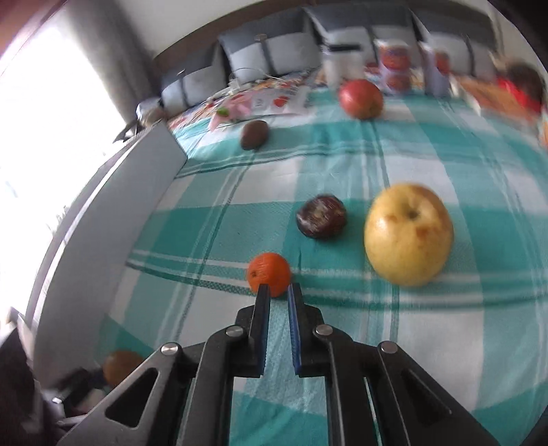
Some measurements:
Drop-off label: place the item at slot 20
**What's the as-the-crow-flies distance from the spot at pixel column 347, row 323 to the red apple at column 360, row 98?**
28.0 centimetres.

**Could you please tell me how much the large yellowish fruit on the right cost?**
Sorry, the photo can't show its price.

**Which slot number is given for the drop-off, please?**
Slot 20.

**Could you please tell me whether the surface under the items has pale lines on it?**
Yes, it does.

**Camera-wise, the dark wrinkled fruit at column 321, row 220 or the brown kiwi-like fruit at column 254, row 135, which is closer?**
The dark wrinkled fruit.

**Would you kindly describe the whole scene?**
Several round, fruit-like items of different colours are spread out on a blue-green surface with pale lines. Dark gripper fingers reach in from the bottom, and a white, box-like object stands on the left. The background is blurry, with a few containers and some grey cushion-like shapes.

